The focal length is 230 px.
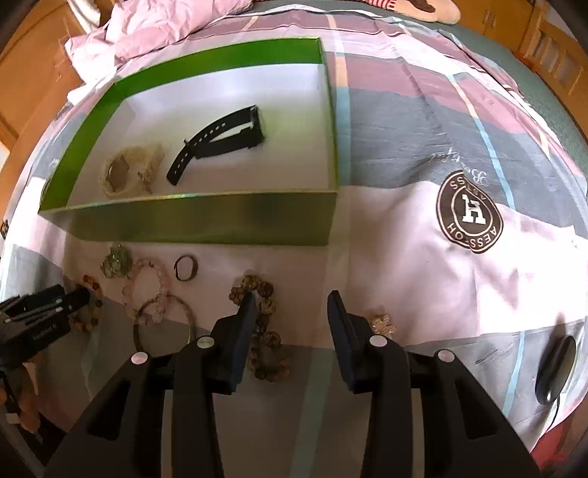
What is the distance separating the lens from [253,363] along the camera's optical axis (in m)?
0.140

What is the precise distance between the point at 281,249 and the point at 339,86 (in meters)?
0.219

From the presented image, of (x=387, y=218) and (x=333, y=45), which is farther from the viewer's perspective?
(x=333, y=45)

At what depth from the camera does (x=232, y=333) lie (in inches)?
3.28

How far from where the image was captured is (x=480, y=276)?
14.8 cm

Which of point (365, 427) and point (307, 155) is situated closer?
point (365, 427)

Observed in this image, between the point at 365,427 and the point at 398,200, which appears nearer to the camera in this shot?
the point at 365,427

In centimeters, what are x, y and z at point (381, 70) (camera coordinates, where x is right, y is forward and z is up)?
(12.8, 25.5, 24.3)

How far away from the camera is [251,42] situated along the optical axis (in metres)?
0.176

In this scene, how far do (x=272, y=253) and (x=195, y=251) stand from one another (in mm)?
62

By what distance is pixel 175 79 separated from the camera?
209 millimetres

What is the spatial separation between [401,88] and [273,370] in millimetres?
342

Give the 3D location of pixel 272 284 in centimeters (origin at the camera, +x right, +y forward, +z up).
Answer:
(-1.5, 15.9, -3.1)

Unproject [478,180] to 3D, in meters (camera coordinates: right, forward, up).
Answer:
(0.194, 0.182, 0.061)

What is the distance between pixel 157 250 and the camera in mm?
172

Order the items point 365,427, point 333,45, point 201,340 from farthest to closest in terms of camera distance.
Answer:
point 333,45, point 365,427, point 201,340

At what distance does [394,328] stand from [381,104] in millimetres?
234

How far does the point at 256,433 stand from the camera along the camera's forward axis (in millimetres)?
120

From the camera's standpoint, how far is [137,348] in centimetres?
14.3

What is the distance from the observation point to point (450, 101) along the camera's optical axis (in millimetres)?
230

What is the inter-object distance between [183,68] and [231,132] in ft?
0.378

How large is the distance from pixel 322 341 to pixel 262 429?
8.0 centimetres

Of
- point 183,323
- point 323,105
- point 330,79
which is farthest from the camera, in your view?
point 330,79
